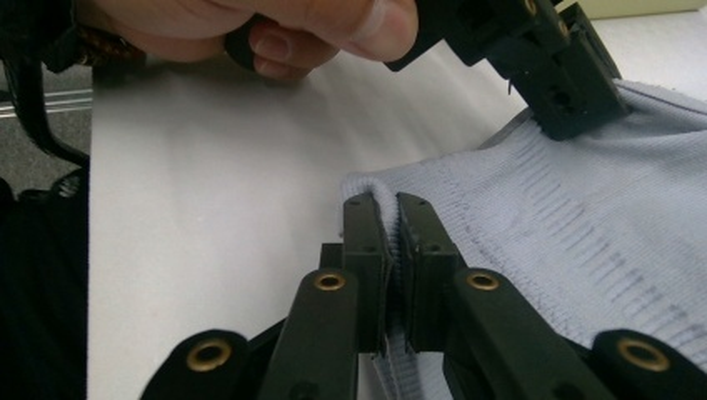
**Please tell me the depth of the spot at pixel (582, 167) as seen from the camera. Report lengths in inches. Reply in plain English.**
I'd estimate 5.3 inches.

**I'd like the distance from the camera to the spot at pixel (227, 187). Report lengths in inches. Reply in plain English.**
5.2 inches from the camera.

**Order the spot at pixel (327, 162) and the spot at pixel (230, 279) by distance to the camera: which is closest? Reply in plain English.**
The spot at pixel (230, 279).

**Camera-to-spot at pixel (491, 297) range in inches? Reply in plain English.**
It's about 2.5 inches away.

